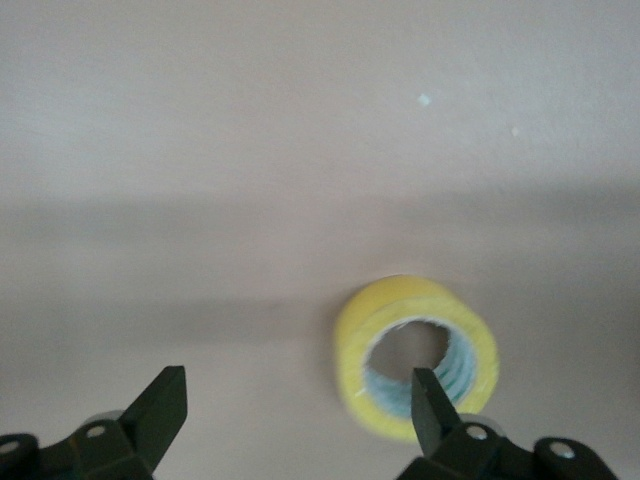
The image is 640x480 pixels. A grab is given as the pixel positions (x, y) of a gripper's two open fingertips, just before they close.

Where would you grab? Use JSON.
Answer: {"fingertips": [[333, 391], [394, 360]]}

